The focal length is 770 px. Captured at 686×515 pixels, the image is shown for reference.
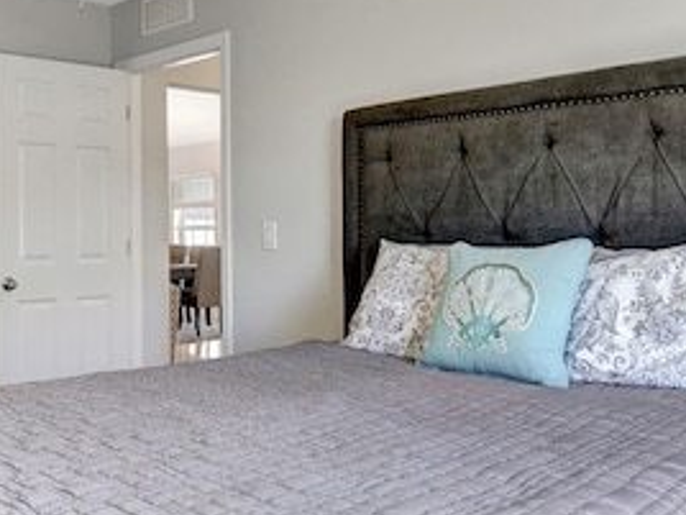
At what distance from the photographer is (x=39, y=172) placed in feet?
12.5

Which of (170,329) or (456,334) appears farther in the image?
(170,329)

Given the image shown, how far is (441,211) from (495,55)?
571 mm

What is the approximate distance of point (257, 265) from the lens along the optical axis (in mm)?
3583

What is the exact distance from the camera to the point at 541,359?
2.14 meters

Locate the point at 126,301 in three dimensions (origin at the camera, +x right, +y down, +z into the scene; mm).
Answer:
(-1229, 247, 4241)

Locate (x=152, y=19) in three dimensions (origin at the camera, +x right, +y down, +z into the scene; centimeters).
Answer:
(-102, -127, 402)

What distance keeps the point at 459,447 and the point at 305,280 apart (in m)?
2.01

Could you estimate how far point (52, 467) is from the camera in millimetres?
1213

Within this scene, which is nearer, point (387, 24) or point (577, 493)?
point (577, 493)

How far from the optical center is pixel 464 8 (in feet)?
9.66

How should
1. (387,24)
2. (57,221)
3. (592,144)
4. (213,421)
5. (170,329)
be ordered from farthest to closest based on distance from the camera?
(170,329) > (57,221) > (387,24) > (592,144) > (213,421)

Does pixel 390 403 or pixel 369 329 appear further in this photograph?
pixel 369 329

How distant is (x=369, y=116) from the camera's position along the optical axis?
311 cm

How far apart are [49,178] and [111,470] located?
2973mm

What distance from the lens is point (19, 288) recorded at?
12.2 feet

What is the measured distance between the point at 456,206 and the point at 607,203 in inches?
19.8

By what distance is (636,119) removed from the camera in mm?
2513

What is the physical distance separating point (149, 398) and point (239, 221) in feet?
6.24

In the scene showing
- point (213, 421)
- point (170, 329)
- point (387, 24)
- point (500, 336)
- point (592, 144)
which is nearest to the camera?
point (213, 421)

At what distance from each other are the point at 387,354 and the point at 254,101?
155cm

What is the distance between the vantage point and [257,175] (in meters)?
3.57

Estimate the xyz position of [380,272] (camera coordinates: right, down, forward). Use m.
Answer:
(0.11, 0.05, 2.79)
